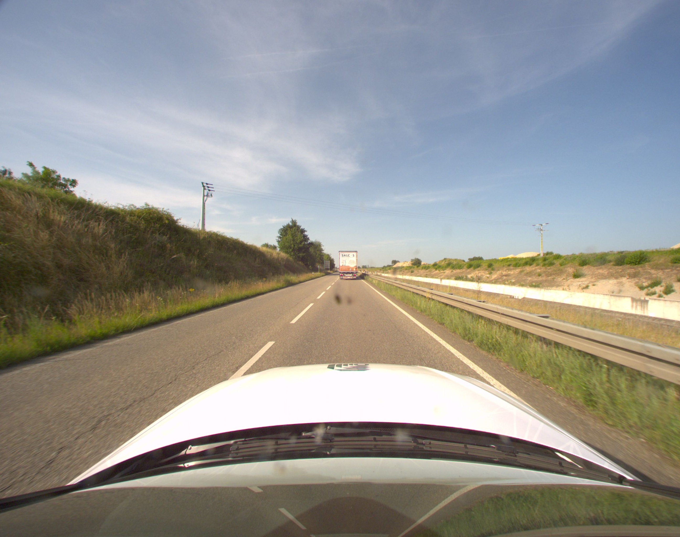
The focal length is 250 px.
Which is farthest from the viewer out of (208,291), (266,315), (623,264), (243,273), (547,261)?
(547,261)

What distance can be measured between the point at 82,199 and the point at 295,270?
34.3 metres

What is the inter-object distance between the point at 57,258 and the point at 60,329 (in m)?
6.36

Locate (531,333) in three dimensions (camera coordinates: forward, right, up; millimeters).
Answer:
(4100, 3009, -1058)

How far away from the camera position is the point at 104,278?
10.3 metres

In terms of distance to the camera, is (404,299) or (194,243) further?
(194,243)

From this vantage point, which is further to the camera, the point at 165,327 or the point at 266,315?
the point at 266,315

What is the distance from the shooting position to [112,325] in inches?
256

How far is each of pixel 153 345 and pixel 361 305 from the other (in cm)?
735

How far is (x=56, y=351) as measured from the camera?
497cm

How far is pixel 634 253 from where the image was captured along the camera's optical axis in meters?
43.4

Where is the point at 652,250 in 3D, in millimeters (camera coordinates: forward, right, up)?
(44075, 53318, 2843)

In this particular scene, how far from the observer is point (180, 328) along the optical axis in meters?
7.00

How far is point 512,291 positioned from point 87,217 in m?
57.8

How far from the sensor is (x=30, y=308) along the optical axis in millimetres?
6913

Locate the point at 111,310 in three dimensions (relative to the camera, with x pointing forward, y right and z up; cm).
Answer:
(843, -772, -142)

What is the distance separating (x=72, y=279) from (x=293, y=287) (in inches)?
606

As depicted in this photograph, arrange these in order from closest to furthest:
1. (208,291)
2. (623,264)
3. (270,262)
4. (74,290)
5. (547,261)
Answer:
(74,290), (208,291), (270,262), (623,264), (547,261)

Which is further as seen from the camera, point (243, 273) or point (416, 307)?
point (243, 273)

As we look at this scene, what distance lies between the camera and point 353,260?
35046 millimetres

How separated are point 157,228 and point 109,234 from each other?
13.8ft

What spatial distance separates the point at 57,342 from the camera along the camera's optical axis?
16.9 feet

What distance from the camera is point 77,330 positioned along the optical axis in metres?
5.76
